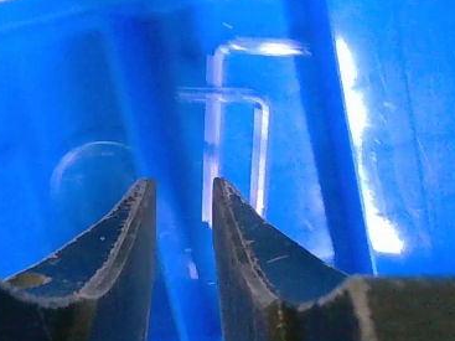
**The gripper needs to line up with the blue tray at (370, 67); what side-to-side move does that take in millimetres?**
right: 90 millimetres

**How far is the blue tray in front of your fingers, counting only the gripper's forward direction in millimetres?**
roughly 91 millimetres

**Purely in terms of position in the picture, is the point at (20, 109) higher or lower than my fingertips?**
higher

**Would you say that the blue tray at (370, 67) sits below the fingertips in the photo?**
no

